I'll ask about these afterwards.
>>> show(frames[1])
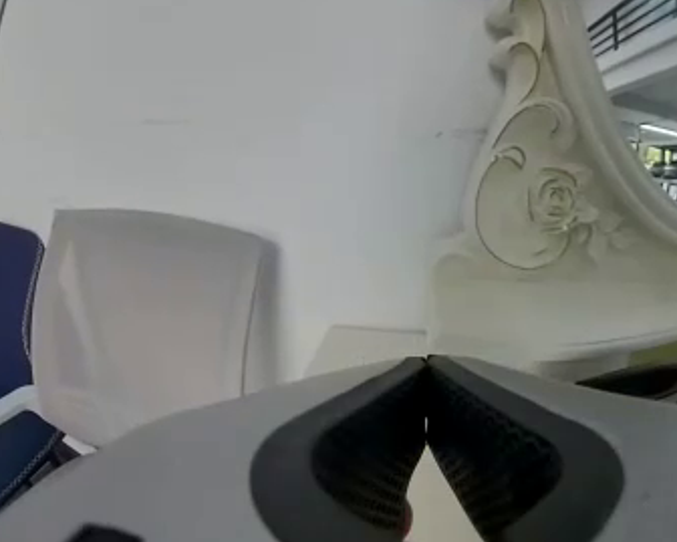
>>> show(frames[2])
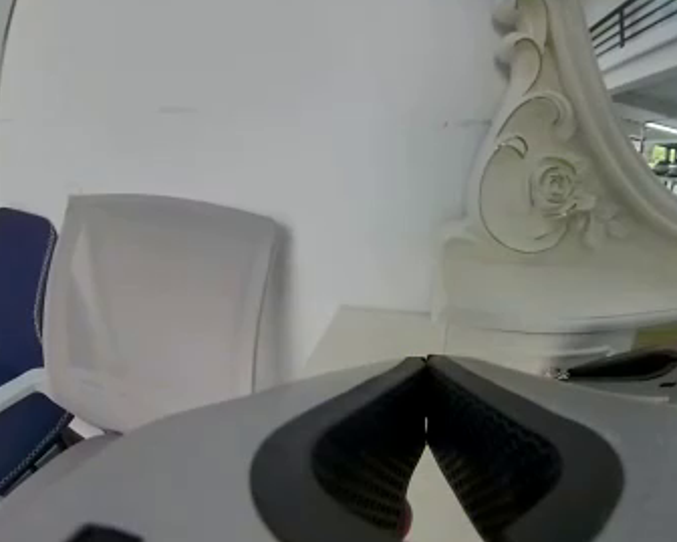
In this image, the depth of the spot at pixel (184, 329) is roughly 42 cm.
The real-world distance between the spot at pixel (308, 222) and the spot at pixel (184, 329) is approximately 22 cm.
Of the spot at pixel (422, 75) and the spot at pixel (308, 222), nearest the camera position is the spot at pixel (422, 75).
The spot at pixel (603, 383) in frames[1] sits 17 cm from the camera.
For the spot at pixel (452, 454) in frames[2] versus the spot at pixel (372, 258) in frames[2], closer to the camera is the spot at pixel (452, 454) in frames[2].
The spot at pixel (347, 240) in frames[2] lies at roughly 40 cm from the camera.
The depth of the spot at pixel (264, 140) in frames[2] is 38 cm.
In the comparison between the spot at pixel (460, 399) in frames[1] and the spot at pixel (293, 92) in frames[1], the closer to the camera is the spot at pixel (460, 399) in frames[1].
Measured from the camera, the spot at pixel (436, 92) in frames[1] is 29 cm away.
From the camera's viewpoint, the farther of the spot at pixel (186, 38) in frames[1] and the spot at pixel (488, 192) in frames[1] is the spot at pixel (186, 38) in frames[1].
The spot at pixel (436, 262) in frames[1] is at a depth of 31 cm.
